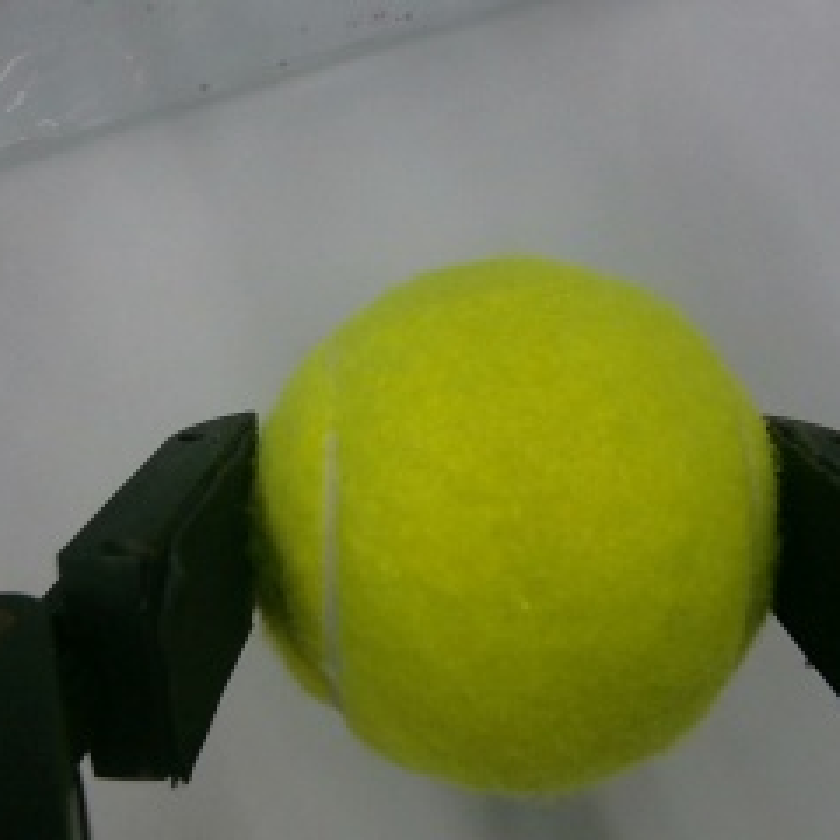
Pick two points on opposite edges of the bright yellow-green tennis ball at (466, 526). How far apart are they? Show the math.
Physical size ≈ 5.6 cm
Endpoints: (260, 526), (775, 526)
Apparent size = 775 - 260 = 515 px
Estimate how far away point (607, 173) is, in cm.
16.3
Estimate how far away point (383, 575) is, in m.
0.07
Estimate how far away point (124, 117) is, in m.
0.16
